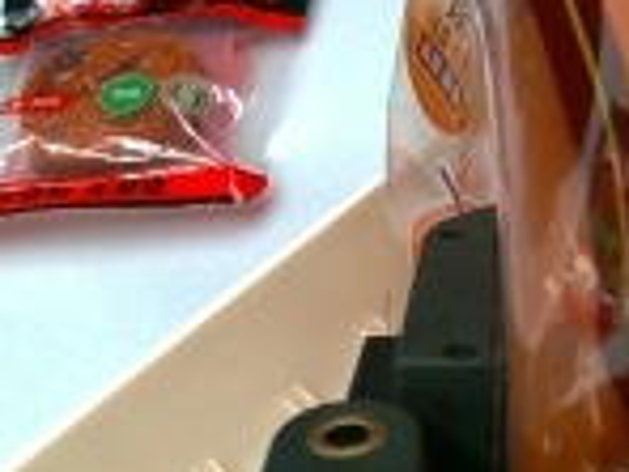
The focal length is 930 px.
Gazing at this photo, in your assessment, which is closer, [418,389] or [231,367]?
[418,389]

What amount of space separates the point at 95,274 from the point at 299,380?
0.097 meters

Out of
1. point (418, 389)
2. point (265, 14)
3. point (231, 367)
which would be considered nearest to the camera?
point (418, 389)

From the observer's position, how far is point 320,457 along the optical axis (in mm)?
79

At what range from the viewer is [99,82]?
32.0cm

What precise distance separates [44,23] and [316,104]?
0.118 meters

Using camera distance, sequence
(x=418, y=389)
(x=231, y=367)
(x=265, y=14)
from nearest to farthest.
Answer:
(x=418, y=389) < (x=231, y=367) < (x=265, y=14)

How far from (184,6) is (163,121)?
7.3cm

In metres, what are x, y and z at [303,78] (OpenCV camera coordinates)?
(-0.002, -0.055, 0.332)

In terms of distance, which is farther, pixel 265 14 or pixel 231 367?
pixel 265 14

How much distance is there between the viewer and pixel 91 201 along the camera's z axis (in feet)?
0.964

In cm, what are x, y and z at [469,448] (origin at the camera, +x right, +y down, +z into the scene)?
(1.4, 2.0, 8.6)

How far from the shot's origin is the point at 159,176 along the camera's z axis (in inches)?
11.59

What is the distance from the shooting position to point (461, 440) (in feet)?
0.282

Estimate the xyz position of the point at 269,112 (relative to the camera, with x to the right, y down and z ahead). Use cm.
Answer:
(-1.3, -4.1, 31.9)

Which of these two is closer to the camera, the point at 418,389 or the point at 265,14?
the point at 418,389

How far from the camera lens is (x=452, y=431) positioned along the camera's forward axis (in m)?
0.086

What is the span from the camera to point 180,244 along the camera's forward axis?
0.293 meters

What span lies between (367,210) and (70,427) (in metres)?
0.075

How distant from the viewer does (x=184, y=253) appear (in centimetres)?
28.9

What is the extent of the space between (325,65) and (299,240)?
142 mm

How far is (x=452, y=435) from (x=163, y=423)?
12.4cm

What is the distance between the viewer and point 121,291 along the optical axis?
0.940 feet
